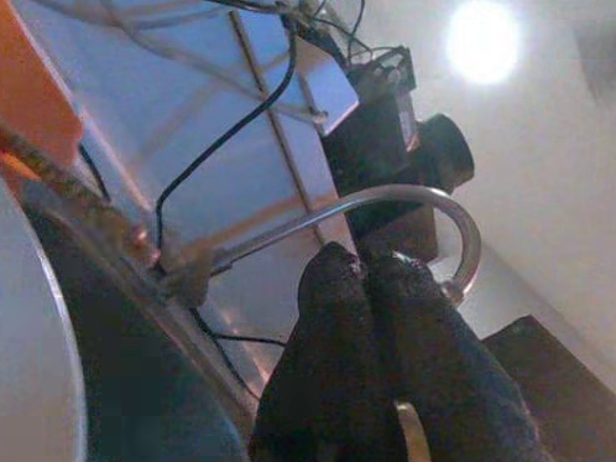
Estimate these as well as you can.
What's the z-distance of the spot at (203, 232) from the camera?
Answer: Around 586 millimeters.
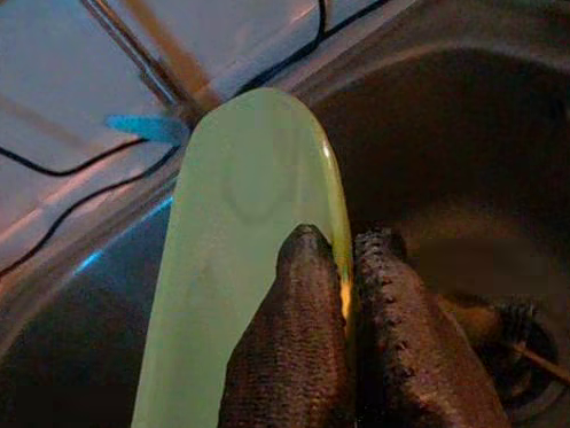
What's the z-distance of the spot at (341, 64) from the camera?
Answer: Around 407 millimeters.
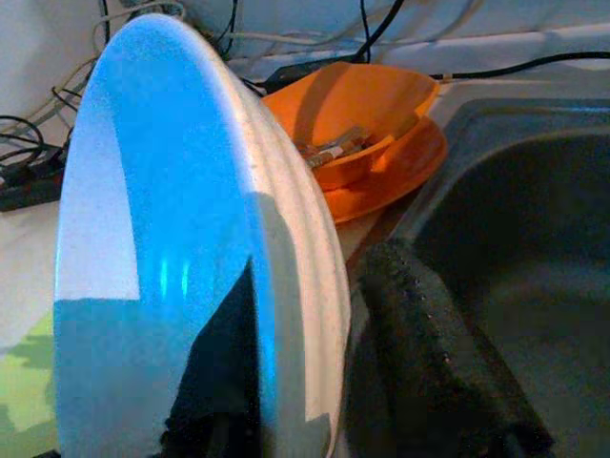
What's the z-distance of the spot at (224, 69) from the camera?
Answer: Around 80 millimeters.
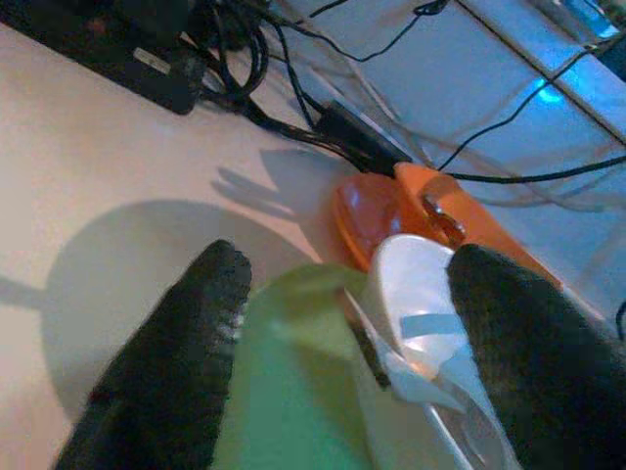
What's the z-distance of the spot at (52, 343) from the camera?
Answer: Around 148 millimeters.
